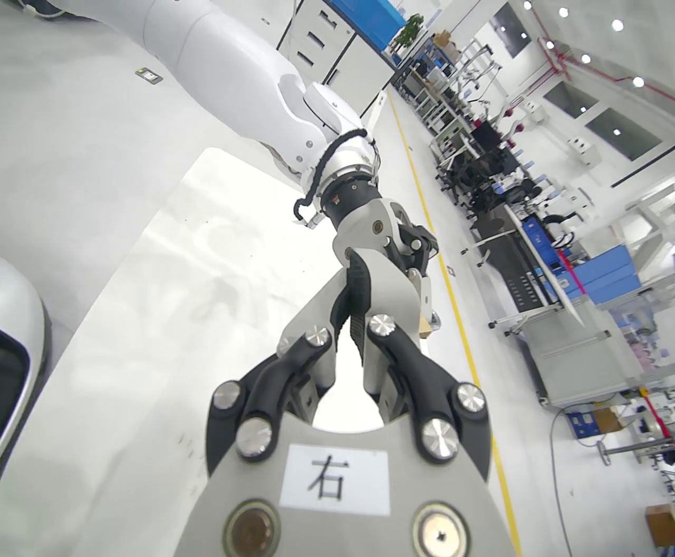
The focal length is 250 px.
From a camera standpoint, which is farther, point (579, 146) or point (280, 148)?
point (579, 146)

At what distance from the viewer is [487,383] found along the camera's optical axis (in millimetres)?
2168

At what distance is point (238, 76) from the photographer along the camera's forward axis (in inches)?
9.18

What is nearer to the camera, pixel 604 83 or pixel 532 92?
pixel 604 83

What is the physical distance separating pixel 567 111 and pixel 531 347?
20.281 feet

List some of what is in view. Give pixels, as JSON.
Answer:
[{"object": "lock", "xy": [425, 328]}]

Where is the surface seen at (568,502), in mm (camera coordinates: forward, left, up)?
(1992, -1979, -2132)

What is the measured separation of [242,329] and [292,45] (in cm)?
203.8

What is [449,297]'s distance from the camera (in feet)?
8.38

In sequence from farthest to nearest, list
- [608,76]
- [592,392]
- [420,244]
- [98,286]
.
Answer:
[608,76] > [592,392] > [98,286] > [420,244]

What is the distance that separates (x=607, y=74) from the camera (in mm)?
4934

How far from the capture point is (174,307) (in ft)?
1.07

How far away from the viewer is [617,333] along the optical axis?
90.60 inches

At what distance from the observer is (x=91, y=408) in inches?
8.91

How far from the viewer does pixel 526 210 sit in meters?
3.81

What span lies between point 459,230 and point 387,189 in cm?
161.7

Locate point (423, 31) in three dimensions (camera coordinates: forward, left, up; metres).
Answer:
(5.196, -1.673, 5.032)

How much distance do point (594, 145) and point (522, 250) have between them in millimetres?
4746
